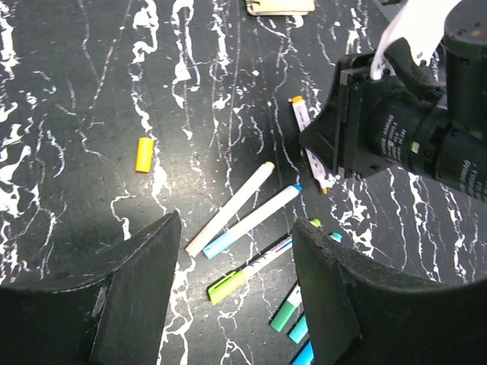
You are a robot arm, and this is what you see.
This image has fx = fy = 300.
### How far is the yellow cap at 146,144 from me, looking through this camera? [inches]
10.6

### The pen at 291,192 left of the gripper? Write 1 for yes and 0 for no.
0

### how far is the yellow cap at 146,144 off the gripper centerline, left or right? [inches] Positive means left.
+3.2

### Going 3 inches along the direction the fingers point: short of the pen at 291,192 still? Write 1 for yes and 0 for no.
1

